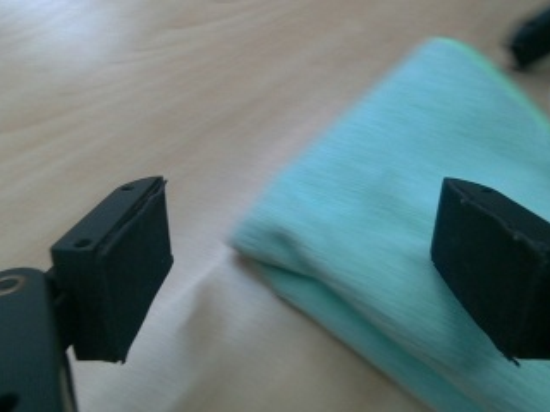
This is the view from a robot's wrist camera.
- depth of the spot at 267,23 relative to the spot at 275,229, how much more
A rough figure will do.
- 7 centimetres
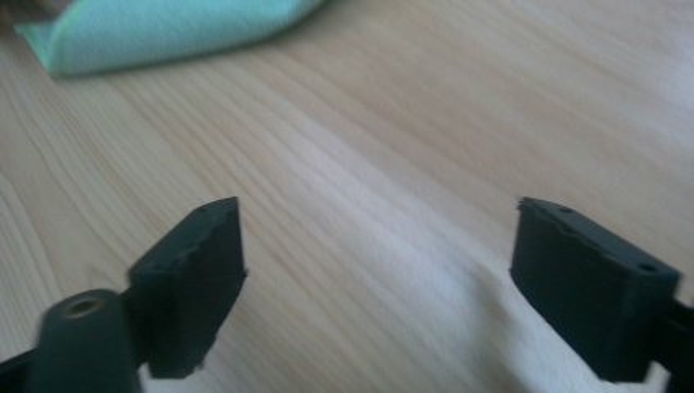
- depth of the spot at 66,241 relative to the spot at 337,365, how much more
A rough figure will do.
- 3 centimetres
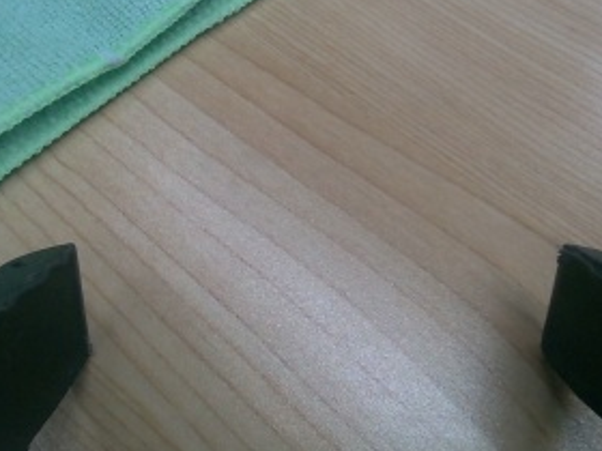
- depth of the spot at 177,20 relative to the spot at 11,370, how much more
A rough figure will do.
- 7 centimetres
